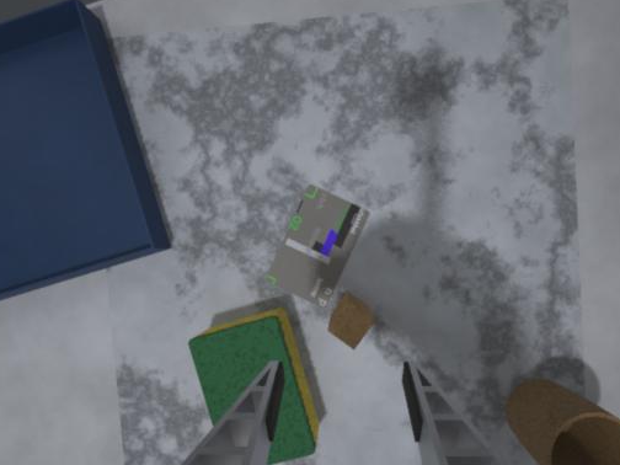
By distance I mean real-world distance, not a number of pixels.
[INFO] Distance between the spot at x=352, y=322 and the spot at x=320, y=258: 69 mm
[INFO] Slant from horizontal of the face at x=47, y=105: 0°
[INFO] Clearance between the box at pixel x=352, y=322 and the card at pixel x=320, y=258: 7 mm
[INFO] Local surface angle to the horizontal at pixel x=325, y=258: 0°
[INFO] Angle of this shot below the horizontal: 83°
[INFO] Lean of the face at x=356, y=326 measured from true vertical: 90°
